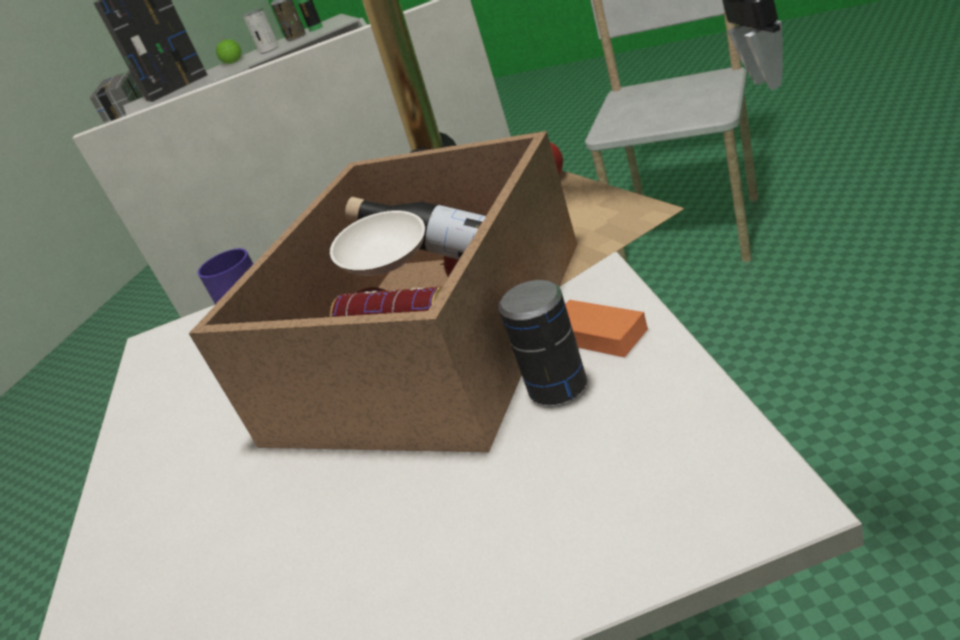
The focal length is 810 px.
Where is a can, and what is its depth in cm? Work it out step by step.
Position in the image: (543, 342)
Edges: (524, 283), (564, 403)
Span in the image = √((564 − 524)² + (403 − 283)²) = 126 px
Real span ≈ 13.2 cm
Depth = focal length × real span ÷ span in the image = 810 × 13.2 ÷ 126 = 84.9 cm
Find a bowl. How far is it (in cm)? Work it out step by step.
Position in the image: (378, 243)
Edges: (332, 259), (424, 229)
Span in the image = √((424 − 332)² + (259 − 229)²) = 97 px
Real span ≈ 11.7 cm
Depth = focal length × real span ÷ span in the image = 810 × 11.7 ÷ 97 = 97.7 cm
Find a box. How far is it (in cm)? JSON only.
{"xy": [606, 327], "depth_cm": 90.0}
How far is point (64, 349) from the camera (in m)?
3.440
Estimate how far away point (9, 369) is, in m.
3.292
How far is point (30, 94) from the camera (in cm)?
344.7
